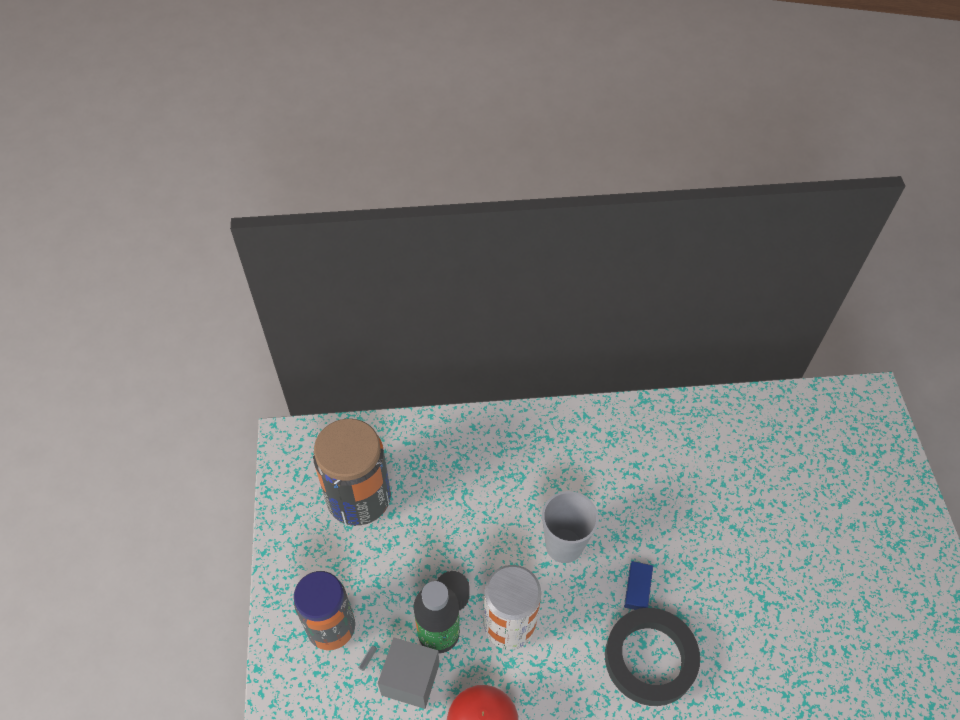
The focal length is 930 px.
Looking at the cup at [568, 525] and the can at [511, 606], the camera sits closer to the can.
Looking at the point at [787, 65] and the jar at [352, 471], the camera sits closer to the jar at [352, 471].
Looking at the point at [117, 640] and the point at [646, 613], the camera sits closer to the point at [646, 613].
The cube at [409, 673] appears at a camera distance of 1.091 m.
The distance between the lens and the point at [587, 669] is 1.149 m.
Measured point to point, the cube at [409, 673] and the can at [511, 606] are 0.147 m apart.
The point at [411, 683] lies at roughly 1.084 m from the camera.
